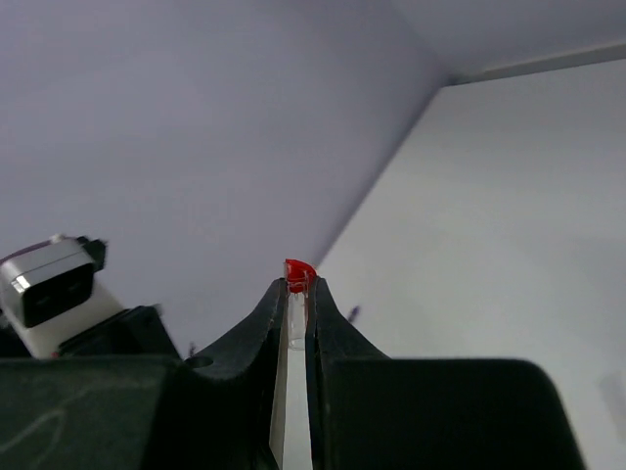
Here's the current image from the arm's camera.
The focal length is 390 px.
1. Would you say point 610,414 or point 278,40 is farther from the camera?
point 278,40
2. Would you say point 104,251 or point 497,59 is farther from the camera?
point 497,59
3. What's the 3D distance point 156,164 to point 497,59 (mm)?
578
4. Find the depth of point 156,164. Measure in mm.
611
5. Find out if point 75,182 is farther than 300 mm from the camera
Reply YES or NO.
YES
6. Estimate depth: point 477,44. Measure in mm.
629
